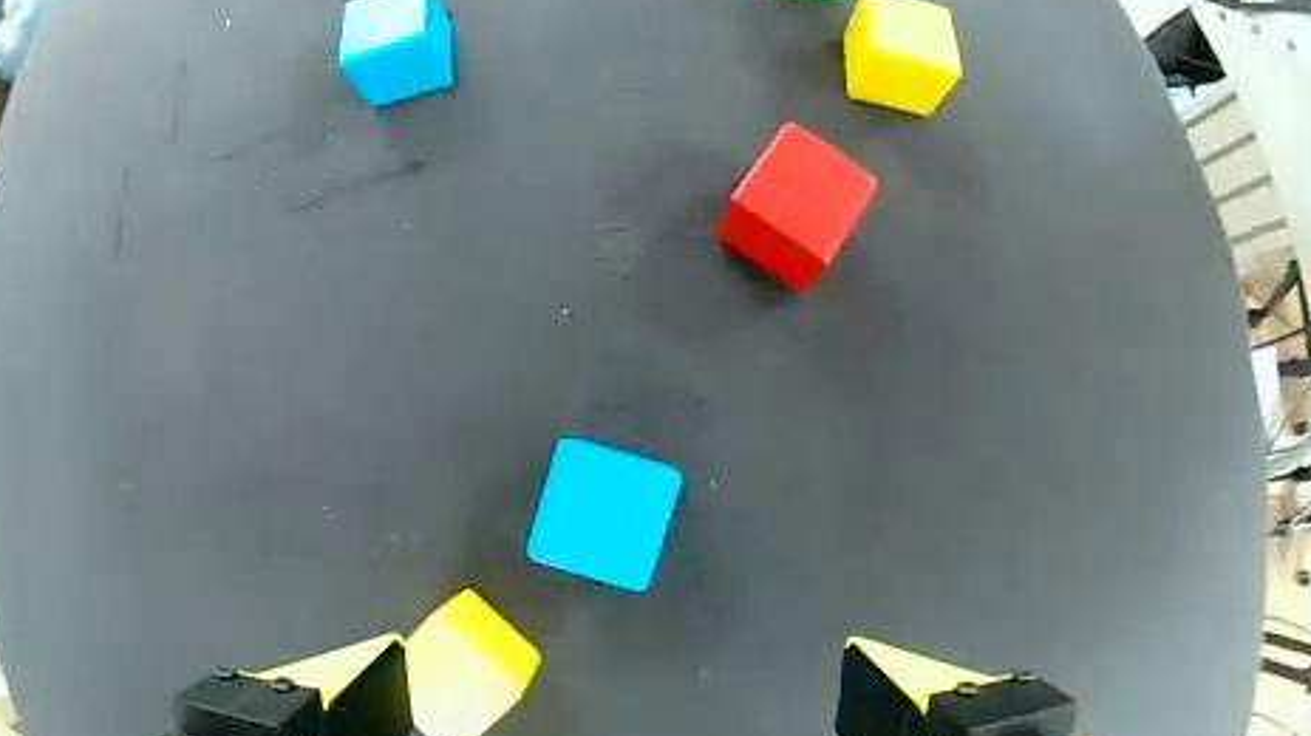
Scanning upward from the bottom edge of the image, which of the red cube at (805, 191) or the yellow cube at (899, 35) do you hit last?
The yellow cube
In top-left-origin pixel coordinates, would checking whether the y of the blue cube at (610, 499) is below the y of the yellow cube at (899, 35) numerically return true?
No
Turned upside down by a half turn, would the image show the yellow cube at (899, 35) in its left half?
Yes
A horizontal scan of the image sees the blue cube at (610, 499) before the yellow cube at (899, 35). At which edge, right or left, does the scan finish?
Right
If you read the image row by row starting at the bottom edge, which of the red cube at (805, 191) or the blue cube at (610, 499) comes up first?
The blue cube
